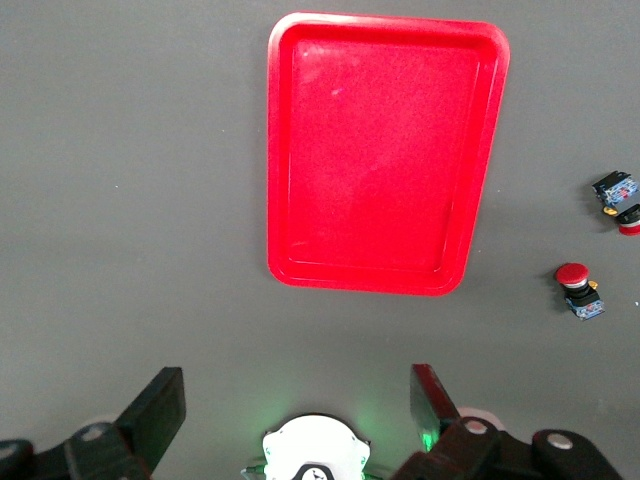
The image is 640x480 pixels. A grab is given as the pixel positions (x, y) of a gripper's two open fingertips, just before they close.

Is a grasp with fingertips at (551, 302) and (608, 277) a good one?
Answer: Yes

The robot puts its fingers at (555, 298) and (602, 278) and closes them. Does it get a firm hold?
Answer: Yes

